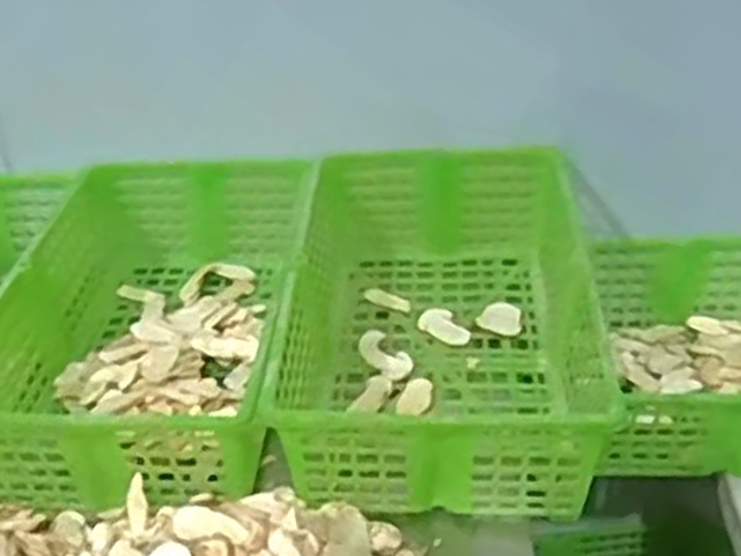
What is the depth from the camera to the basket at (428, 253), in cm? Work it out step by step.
Opposite edges: (446, 151), (446, 511)
Physical size across the line of sight ≈ 27.4 cm
Size in the image = 511 - 151 = 360 px
Focal length ≈ 900 px
Distance from the camera = focal length * physical size / size in the image = 900 * 27.4 / 360 = 68.5 cm
